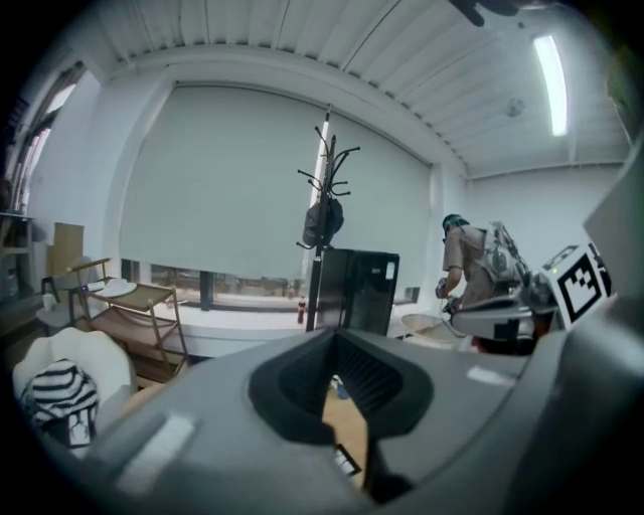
coat stand (x, y): (325, 200)
